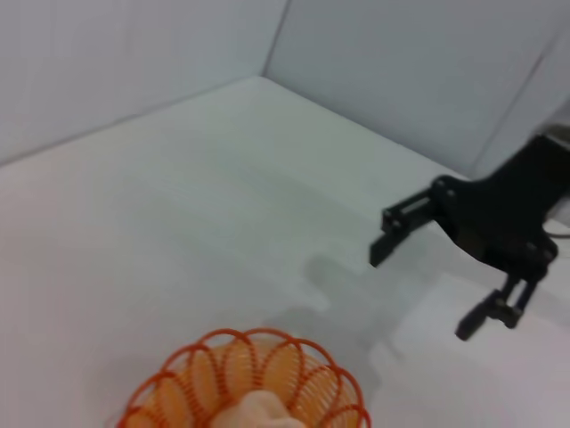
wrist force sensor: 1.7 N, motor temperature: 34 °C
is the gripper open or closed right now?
the gripper is open, with a gap between its fingers.

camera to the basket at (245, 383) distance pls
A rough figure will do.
about 36 centimetres

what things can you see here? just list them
a looped-rim basket, a pale item in it, a black gripper, a white surface

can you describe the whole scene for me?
a black robot gripper reaches in from the right over a plain white surface with pale walls behind it. at the bottom there's an orange-red basket with a looped rim, partly cut off by the edge of the photo, with something pale inside. the picture is a bit blurry.

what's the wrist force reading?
1.7 N

